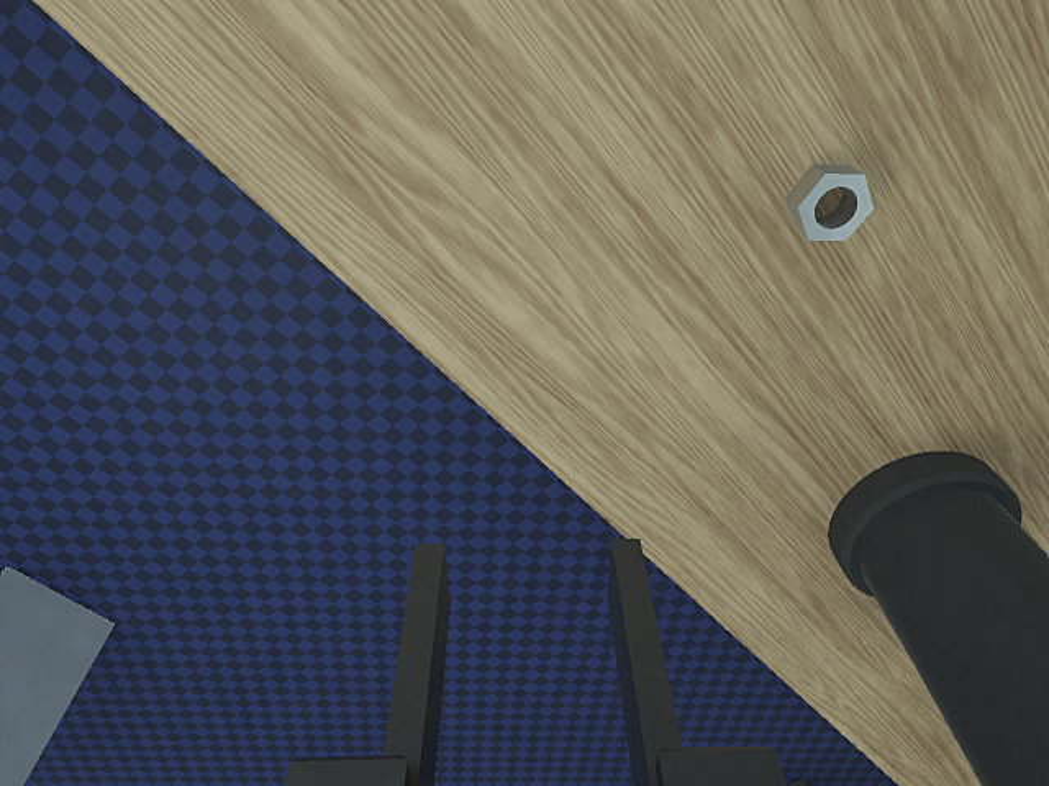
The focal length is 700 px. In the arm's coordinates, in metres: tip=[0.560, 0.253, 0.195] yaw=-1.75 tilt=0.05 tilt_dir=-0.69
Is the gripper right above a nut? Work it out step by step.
Nut: pixel (844, 212)
Spot straight below the gripper: (509, 241)
Gap right in the image ~ 0.131 m
Gap up in the image ~ 0.011 m
Image right, in the arm's axes = (cos(yaw), sin(yaw)) = (cos(-1.75), sin(-1.75)) = (-0.178, -0.984)
Image up, in the arm's axes = (-sin(yaw), cos(yaw)) = (0.984, -0.178)
Move = gap right * image right + gap up * image up = 0.131 * (-0.178, -0.984) + 0.011 * (0.984, -0.178) = (-0.012, -0.131) m
New position = tip + move = (0.560, 0.253) + (-0.012, -0.131) = (0.548, 0.122) m
Length of the move = sqrt((-0.012)**2 + (-0.131)**2) = 0.132 m
Lined up (within 0.02 m)? 0.132 >= 0.02, so no
